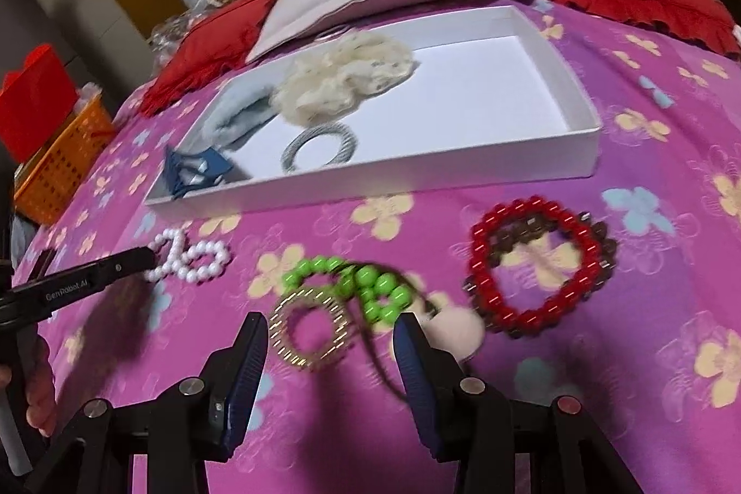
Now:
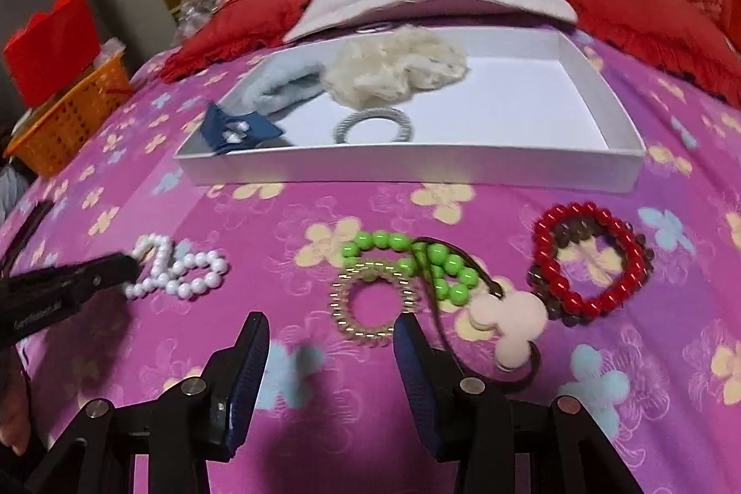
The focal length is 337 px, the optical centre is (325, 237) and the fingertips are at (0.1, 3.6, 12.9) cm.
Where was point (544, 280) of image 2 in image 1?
[482, 291]
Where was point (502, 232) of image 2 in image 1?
[442, 242]
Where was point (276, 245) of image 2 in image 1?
[233, 278]
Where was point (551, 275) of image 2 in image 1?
[487, 287]
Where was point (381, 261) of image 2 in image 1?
[315, 289]
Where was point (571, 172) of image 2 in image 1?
[520, 163]
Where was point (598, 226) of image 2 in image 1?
[547, 222]
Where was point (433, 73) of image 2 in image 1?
[377, 77]
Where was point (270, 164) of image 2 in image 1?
[224, 200]
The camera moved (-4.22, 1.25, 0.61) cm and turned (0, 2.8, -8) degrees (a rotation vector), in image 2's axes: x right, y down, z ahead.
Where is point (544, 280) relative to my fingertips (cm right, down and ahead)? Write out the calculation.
Match in image 1: (482, 291)
Lens distortion: too large to triangulate
Estimated depth ≈ 12.3 cm
Right of the camera ≈ 9.5 cm
Down from the camera ≈ 1.9 cm
From the fingertips = (right, down, depth) - fingertips = (9.5, 1.9, 12.3) - (0.1, 3.6, 12.9) = (9.4, -1.7, -0.6) cm
Would the fingertips close on that exact spot? no
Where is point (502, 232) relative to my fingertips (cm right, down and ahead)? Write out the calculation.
Match in image 1: (442, 242)
Lens distortion: too large to triangulate
Estimated depth ≈ 15.6 cm
Right of the camera ≈ 9.1 cm
Down from the camera ≈ -0.2 cm
From the fingertips = (right, down, depth) - fingertips = (9.1, -0.2, 15.6) - (0.1, 3.6, 12.9) = (9.0, -3.8, 2.7) cm
Would the fingertips close on that exact spot? no
